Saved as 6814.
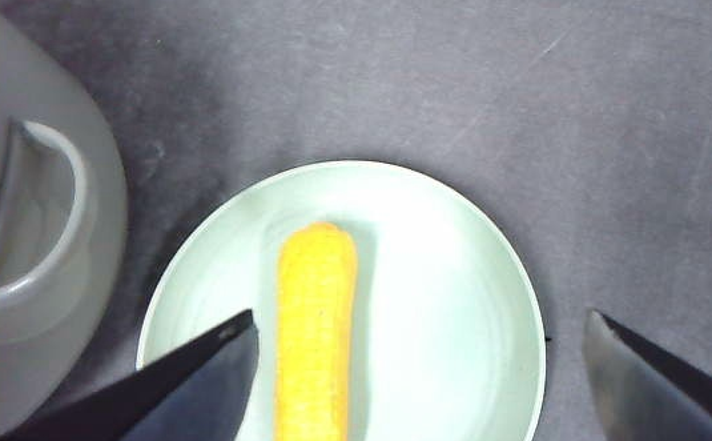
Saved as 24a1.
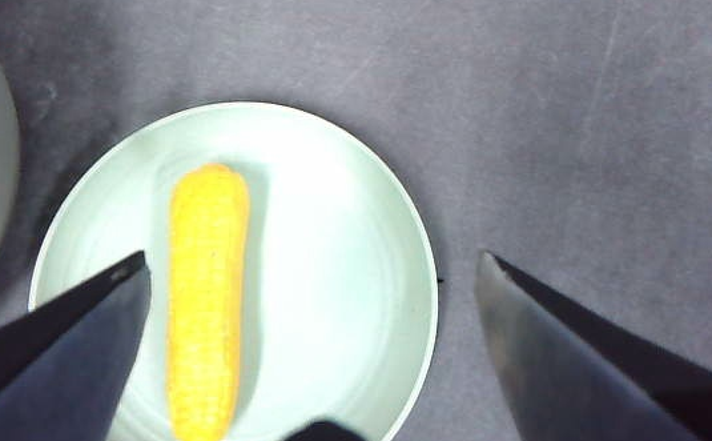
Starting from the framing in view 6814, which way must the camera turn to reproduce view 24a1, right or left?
right
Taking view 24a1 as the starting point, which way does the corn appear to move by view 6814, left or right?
right
